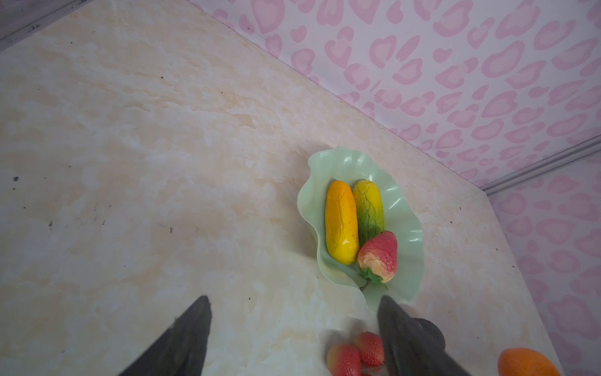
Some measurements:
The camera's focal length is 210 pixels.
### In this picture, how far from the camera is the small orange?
231 mm

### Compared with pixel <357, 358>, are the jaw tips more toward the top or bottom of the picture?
top

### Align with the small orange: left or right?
right

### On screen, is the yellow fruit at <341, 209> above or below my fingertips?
above

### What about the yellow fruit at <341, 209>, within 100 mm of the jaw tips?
no

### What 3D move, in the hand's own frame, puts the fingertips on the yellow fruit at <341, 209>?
73 mm right / 78 mm down / 200 mm forward

